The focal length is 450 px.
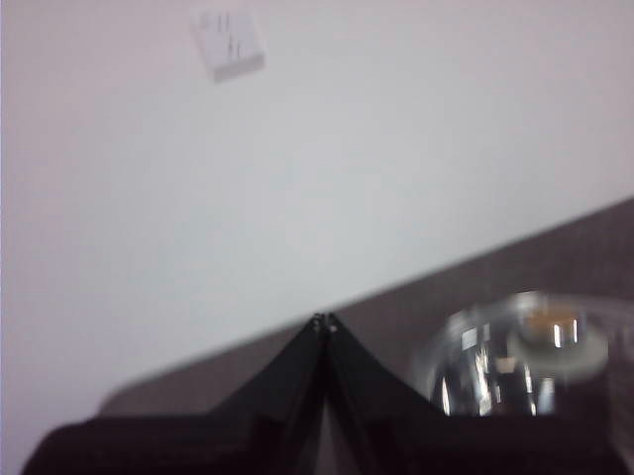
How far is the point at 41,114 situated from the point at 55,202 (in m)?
0.135

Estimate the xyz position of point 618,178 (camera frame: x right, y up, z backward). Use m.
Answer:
(0.606, 0.123, -0.931)

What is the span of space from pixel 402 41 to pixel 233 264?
481 mm

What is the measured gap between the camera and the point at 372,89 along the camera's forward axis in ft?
2.513

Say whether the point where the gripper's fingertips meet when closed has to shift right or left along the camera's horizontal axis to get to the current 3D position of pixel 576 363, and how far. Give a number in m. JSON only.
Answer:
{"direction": "right", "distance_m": 0.182}

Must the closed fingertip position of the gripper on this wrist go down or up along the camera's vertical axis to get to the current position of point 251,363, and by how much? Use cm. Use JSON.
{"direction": "down", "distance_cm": 19.3}

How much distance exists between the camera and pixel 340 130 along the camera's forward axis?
774 millimetres

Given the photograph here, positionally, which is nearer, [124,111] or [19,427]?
[124,111]

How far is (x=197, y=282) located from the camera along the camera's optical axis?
0.800 meters

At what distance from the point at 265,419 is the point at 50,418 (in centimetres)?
93.4

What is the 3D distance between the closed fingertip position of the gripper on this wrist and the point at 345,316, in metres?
0.719

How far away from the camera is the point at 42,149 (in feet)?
2.265

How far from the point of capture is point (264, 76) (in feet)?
2.377

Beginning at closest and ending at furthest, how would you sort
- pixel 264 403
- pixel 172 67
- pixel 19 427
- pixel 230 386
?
1. pixel 264 403
2. pixel 172 67
3. pixel 230 386
4. pixel 19 427

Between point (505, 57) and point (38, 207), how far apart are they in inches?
32.32

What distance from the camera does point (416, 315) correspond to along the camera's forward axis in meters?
0.772

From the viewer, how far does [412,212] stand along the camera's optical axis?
852 mm

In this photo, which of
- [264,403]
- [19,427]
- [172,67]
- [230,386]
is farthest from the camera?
[19,427]

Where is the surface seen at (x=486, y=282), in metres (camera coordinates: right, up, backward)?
(0.289, -0.079, -0.802)

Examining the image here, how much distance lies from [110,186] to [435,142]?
0.560 m

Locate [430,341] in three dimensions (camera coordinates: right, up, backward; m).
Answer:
(0.161, -0.158, -0.686)

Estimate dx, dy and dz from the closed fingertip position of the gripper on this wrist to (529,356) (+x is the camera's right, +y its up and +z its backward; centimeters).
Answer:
(15.4, -6.3, -20.7)

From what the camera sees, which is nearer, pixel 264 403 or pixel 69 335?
pixel 264 403

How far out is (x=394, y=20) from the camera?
0.742 metres

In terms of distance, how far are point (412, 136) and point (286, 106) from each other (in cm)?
23.1

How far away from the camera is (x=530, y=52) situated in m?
0.805

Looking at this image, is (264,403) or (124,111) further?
(124,111)
